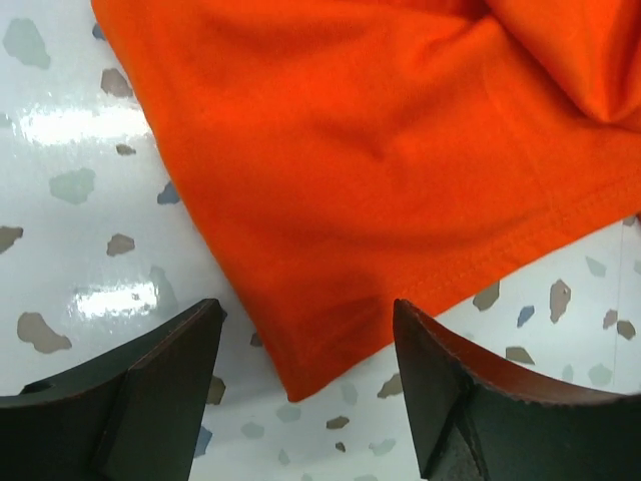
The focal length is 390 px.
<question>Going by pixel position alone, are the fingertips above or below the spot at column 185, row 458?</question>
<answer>Above</answer>
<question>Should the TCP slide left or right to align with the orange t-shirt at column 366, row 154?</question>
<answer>Right</answer>
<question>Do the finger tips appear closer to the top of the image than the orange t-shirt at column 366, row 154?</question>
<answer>No</answer>
